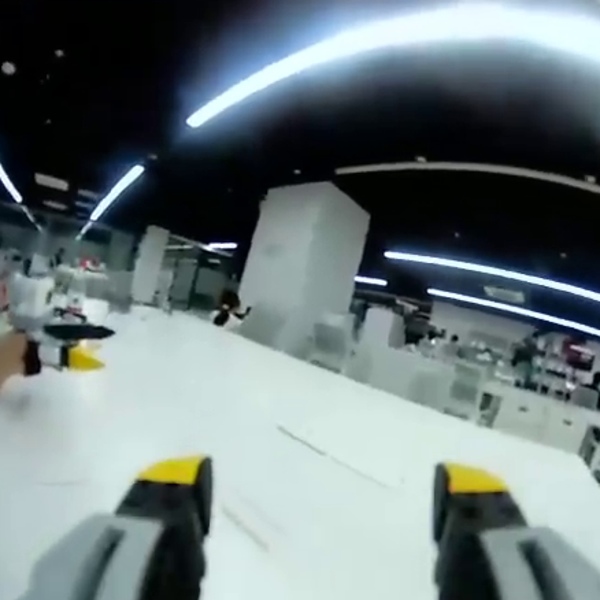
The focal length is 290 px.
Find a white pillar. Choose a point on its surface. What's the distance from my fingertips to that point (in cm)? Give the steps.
Where the fingertips would meet: at (341, 444), depth ~ 12.8 cm
White pillar: at (310, 236), depth ~ 311.8 cm
Ahead = object depth - fingertip depth = 311.8 - 12.8 = 299.0 cm
Right of the fingertips ~ -9.4 cm
Down from the fingertips ~ -107.2 cm
Straight-line distance = sqrt(ahead**2 + right**2 + down**2) = sqrt(299.0**2 + (-9.4)**2 + (-107.2)**2) = 317.8 cm
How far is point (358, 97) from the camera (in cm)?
178.3
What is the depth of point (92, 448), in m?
0.255
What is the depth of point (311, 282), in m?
3.239
